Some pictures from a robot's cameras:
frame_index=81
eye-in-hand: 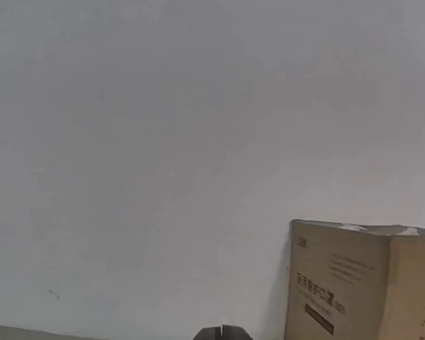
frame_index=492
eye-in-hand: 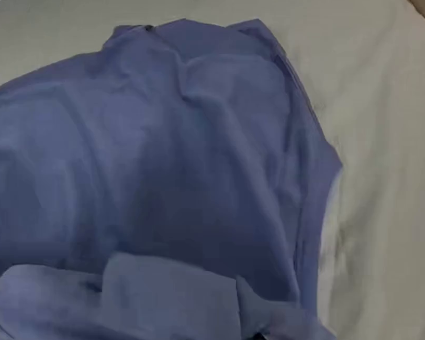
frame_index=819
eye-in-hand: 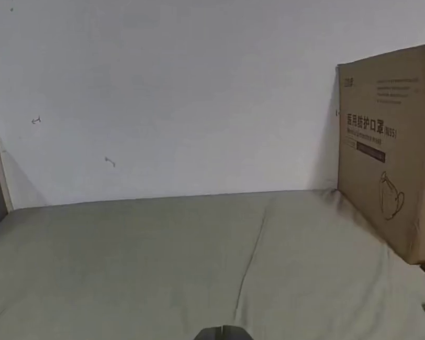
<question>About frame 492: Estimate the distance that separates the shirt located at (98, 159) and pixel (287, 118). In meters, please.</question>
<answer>Best guess: 0.173 metres.</answer>
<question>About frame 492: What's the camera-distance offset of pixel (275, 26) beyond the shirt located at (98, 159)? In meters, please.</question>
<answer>0.098 metres.</answer>
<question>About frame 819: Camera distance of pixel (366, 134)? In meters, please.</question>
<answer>Estimated at 0.851 metres.</answer>
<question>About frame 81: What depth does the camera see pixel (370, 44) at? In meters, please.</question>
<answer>About 1.239 metres.</answer>
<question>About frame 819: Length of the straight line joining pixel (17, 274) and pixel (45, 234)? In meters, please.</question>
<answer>I'd say 0.265 metres.</answer>
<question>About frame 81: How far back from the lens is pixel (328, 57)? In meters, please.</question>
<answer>Looks like 1.206 metres.</answer>
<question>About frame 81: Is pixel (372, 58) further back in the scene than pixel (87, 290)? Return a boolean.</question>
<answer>True</answer>
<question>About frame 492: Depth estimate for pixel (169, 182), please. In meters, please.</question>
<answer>The camera is 0.237 metres from pixel (169, 182).</answer>
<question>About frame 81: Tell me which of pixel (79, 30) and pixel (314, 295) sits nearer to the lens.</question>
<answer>The closer one is pixel (314, 295).</answer>
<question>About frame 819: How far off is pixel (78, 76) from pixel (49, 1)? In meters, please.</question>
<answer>Approximately 0.387 metres.</answer>
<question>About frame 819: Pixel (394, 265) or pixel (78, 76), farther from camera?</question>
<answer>Pixel (78, 76) is further away.</answer>
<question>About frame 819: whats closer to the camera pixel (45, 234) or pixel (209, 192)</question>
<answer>The closer one is pixel (45, 234).</answer>
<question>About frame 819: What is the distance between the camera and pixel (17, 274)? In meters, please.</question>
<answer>Roughly 0.648 metres.</answer>
